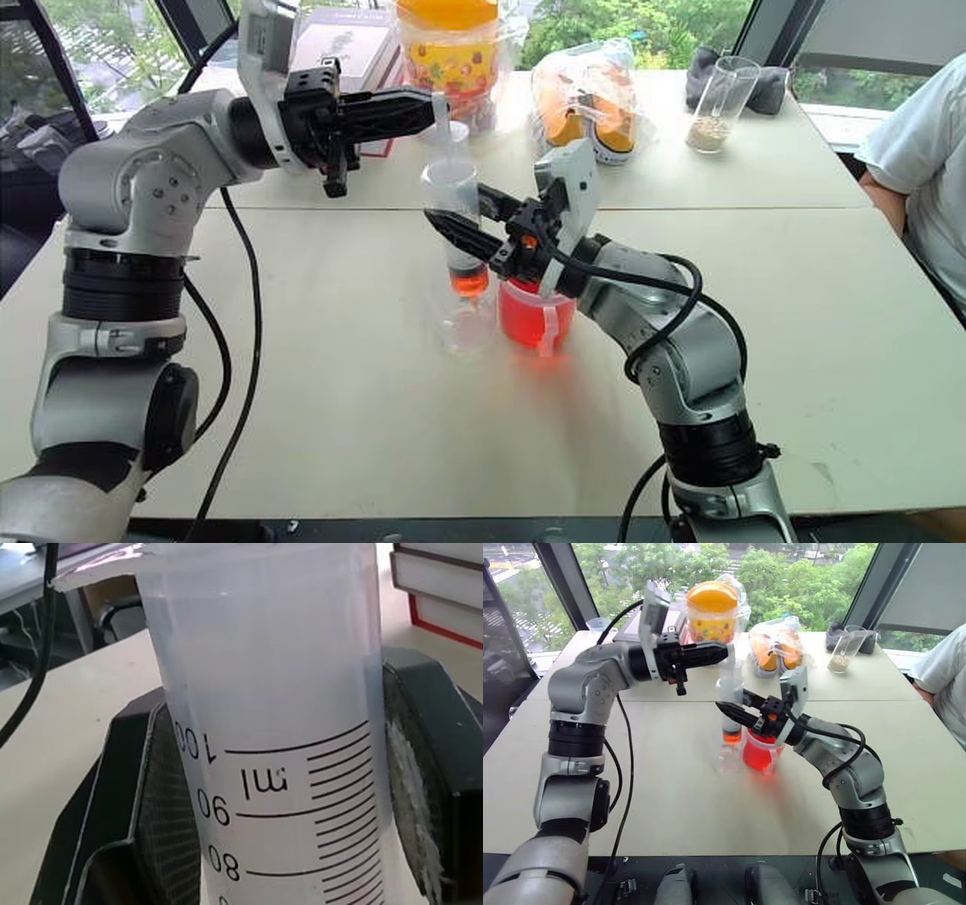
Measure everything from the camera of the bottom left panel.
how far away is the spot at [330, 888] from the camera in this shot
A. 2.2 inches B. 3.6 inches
B
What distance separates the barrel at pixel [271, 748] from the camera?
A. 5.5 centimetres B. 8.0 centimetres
B
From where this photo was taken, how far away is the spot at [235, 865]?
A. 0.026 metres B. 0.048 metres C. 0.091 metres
C
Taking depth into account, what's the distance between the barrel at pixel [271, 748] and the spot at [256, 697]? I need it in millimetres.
8 millimetres
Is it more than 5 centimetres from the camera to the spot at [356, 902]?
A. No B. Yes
B
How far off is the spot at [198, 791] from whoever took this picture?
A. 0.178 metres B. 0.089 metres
B
